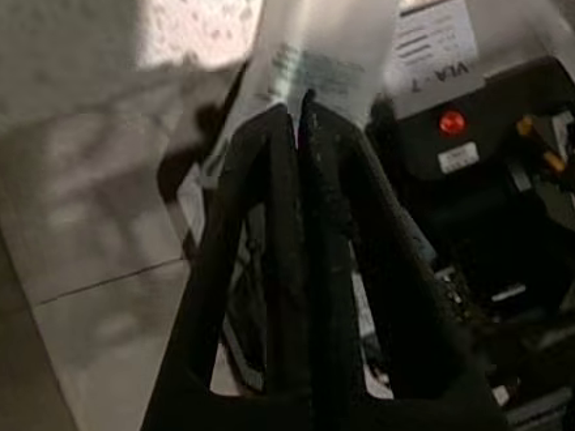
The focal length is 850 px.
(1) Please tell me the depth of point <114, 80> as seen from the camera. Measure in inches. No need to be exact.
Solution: 8 inches from the camera.
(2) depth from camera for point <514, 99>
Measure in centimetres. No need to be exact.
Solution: Estimated at 95 centimetres.
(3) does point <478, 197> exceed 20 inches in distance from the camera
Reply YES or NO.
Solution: YES.
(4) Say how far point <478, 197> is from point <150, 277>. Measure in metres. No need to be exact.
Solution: Just about 0.49 metres.
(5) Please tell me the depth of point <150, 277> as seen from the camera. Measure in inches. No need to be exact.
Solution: It's 48 inches away.
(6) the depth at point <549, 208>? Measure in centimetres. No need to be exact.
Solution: Estimated at 101 centimetres.
